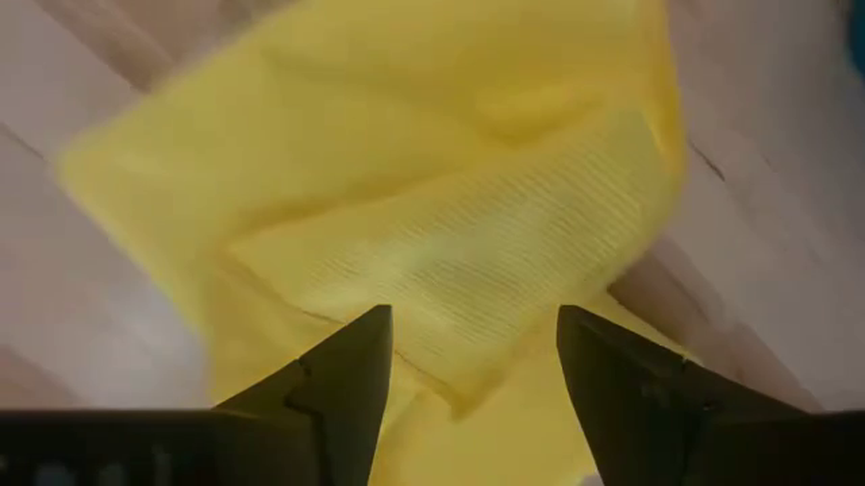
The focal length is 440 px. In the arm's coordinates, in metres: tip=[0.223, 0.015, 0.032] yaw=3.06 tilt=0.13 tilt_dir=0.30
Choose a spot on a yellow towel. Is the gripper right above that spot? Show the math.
Yellow towel: pixel (412, 155)
Going straight down, the gripper lands at: (479, 276)
Gap right in the image ~ -0.023 m
Gap up in the image ~ 0.032 m
Image right, in the arm's axes = (cos(yaw), sin(yaw)) = (cos(3.06), sin(3.06)) = (-0.997, 0.082)
Image up, in the arm's axes = (-sin(yaw), cos(yaw)) = (-0.082, -0.997)
Move = gap right * image right + gap up * image up = -0.023 * (-0.997, 0.082) + 0.032 * (-0.082, -0.997) = (0.020, -0.034) m
Goal = tip + move = (0.223, 0.015) + (0.020, -0.034) = (0.243, -0.019) m
Length of the move = sqrt(0.020**2 + (-0.034)**2) = 0.039 m
Lined up (within 0.02 m)? 0.039 >= 0.02, so no
